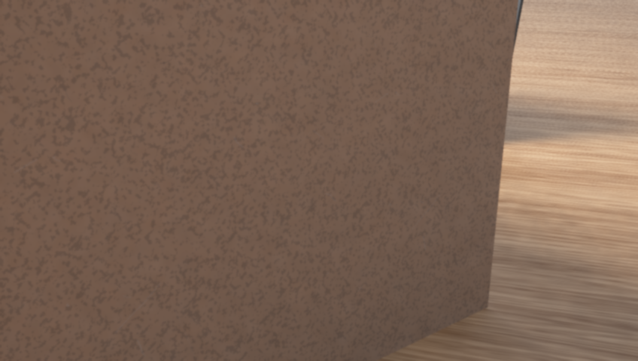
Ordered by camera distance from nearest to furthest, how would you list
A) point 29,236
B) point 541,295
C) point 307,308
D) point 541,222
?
point 29,236, point 307,308, point 541,295, point 541,222

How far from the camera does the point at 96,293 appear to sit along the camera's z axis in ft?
1.03

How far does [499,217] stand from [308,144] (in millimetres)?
339

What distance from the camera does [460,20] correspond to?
417 millimetres

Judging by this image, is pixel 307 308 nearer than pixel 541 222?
Yes

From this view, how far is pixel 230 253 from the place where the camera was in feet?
1.17

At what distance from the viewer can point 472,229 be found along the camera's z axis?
0.48m

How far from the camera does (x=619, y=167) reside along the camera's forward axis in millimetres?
801

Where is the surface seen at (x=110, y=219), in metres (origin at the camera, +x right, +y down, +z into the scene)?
(-0.085, 0.016, 0.311)

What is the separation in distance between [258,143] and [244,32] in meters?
0.05

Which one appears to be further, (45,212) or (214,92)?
(214,92)

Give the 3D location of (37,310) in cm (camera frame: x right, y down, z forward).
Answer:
(-11.1, 5.1, 30.0)

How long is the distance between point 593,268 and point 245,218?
0.33 m

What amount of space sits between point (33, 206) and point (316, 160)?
13.9cm

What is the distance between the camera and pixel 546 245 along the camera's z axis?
0.61 meters

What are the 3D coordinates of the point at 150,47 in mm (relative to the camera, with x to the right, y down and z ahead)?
(-67, -52, 301)

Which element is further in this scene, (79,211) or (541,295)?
(541,295)

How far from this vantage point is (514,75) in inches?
49.01

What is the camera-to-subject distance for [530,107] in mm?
1039

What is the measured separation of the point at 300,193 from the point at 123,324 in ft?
0.34

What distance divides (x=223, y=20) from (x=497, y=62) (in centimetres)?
19.3

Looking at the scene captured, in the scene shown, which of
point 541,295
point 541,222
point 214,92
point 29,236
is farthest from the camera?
point 541,222

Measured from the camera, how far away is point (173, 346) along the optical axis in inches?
13.73
